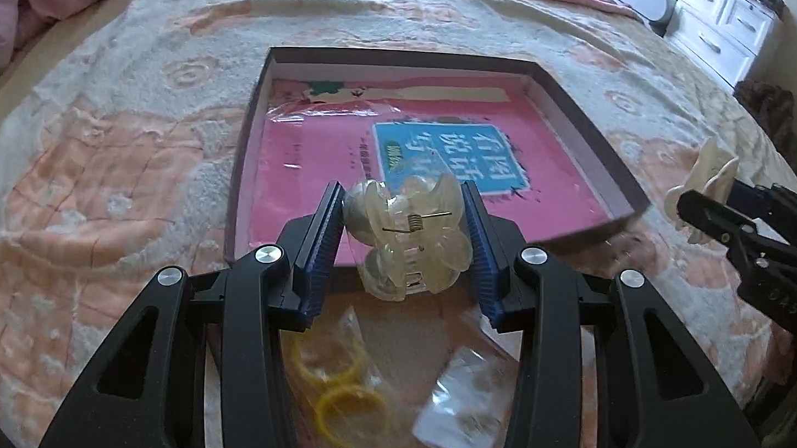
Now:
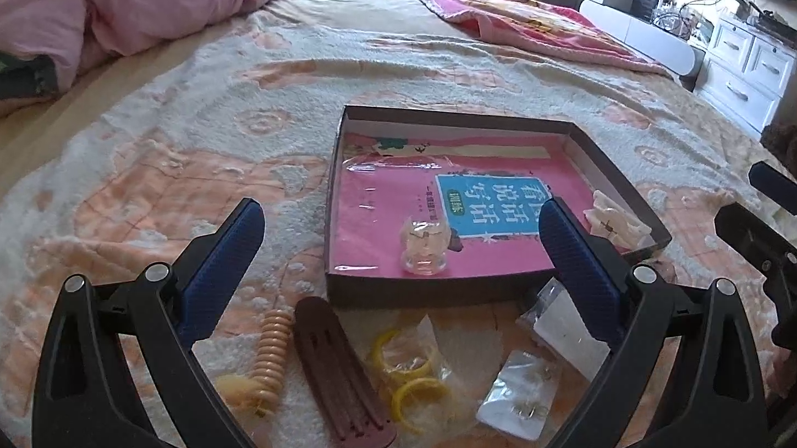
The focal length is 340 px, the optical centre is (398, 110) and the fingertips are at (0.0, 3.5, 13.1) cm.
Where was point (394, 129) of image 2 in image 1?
[328, 71]
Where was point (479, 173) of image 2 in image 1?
[425, 121]
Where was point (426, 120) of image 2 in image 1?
[365, 59]
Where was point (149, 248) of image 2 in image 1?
[66, 233]
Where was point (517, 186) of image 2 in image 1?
[470, 135]
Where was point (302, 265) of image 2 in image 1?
[215, 242]
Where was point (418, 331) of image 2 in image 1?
[340, 328]
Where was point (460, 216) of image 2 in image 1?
[399, 173]
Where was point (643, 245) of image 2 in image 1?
[617, 210]
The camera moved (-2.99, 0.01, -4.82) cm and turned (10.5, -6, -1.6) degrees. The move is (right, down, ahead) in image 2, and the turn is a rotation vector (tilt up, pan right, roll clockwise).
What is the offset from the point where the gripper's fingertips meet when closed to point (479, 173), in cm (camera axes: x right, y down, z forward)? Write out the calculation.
Same point in image 1: (425, 121)
Lens distortion: too large to triangulate
Depth: about 34.7 cm
Right of the camera: about 8.5 cm
Down from the camera: about 6.7 cm
From the fingertips = (right, down, depth) - fingertips = (8.5, 6.7, 34.7) - (0.0, 3.5, 13.1) = (8.5, 3.2, 21.6) cm
Is that point where the fingertips would close? no
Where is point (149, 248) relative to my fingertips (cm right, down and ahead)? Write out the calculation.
Same point in image 1: (66, 233)
Lens distortion: too large to triangulate
Depth: about 19.0 cm
Right of the camera: about -18.9 cm
Down from the camera: about 10.4 cm
From the fingertips = (right, down, depth) - fingertips = (-18.9, 10.4, 19.0) - (0.0, 3.5, 13.1) = (-18.9, 6.9, 5.9) cm
Is that point where the fingertips would close? no
